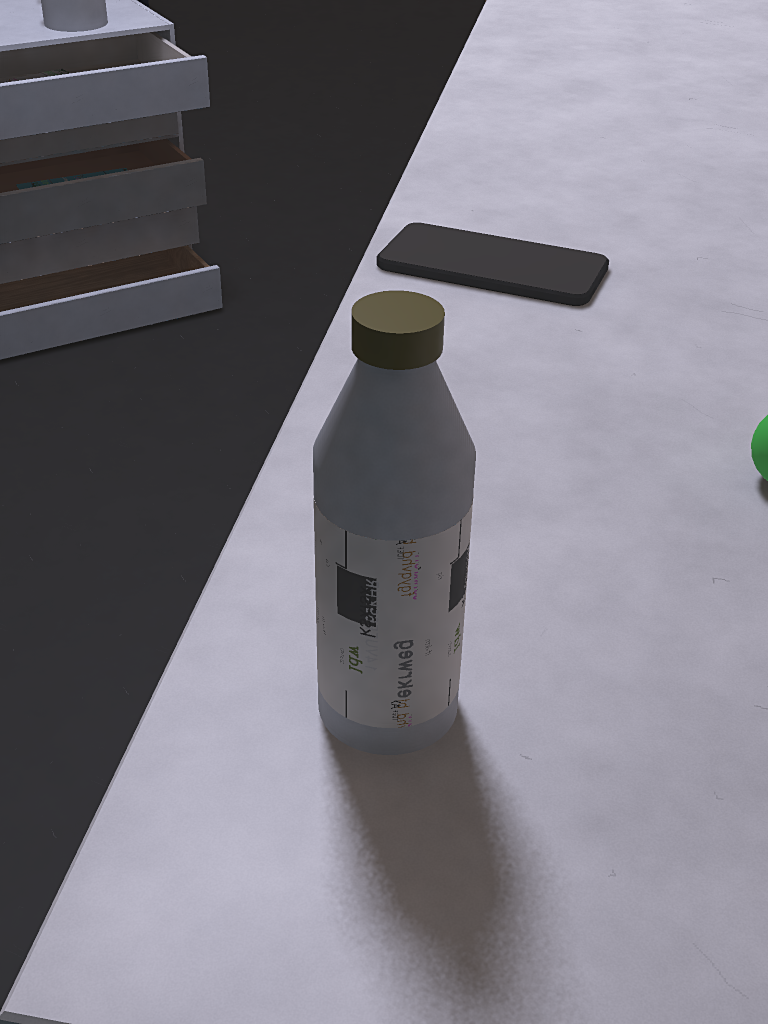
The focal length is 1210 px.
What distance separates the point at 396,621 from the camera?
429 millimetres

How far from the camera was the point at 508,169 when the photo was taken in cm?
97.7

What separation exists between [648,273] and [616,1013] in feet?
1.821

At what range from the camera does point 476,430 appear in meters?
0.660

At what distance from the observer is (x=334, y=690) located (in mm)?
462

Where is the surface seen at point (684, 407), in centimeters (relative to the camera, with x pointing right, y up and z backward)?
(16.9, 5.9, -68.3)

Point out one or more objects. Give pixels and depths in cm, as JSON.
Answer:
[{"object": "phone", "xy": [495, 263], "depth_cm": 81.3}]

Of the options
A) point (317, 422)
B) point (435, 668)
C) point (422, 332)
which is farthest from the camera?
point (317, 422)

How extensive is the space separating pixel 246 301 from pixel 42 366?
39.1cm

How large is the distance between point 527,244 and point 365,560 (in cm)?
48.2

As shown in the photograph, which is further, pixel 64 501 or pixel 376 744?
pixel 64 501

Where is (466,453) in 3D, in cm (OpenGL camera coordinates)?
(2.8, 2.0, -41.0)

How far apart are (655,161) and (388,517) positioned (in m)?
0.698

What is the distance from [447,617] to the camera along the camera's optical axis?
439 mm

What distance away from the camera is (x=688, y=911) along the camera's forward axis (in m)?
0.415

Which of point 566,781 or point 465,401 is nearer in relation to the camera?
point 566,781

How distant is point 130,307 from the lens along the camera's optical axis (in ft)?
6.630

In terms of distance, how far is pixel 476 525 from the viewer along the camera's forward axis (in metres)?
0.591
